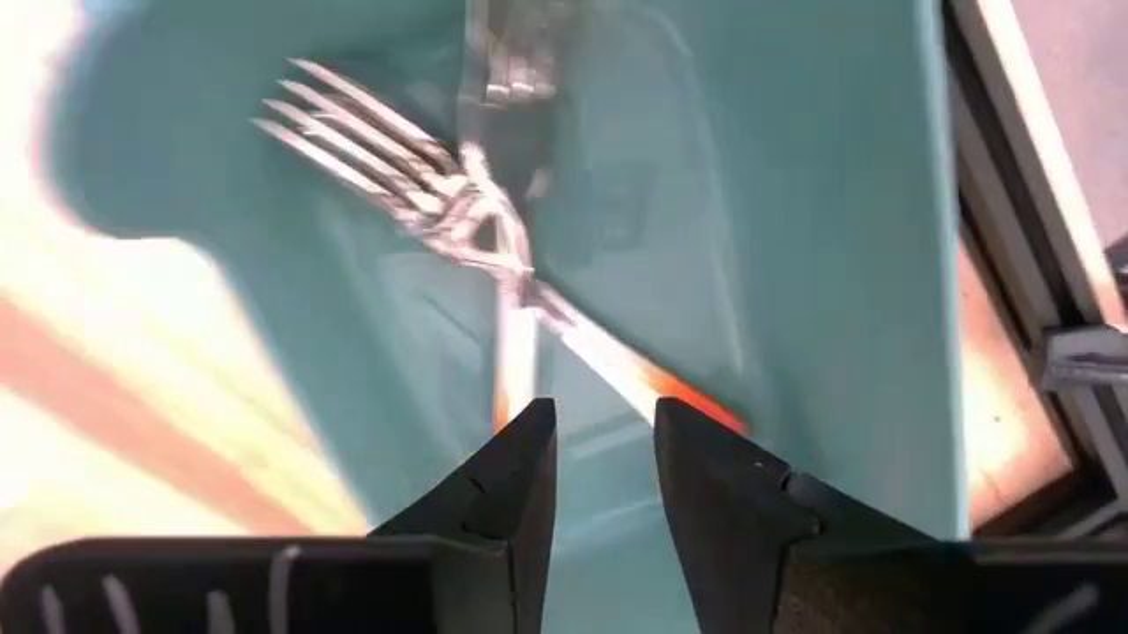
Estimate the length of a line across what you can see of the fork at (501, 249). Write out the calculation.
Actual size ≈ 18.5 cm
Edges: (282, 83), (743, 433)
Apparent size = √((743 − 282)² + (433 − 83)²) = 579 px
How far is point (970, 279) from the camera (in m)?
0.20
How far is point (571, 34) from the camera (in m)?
0.16
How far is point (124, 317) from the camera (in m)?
0.18
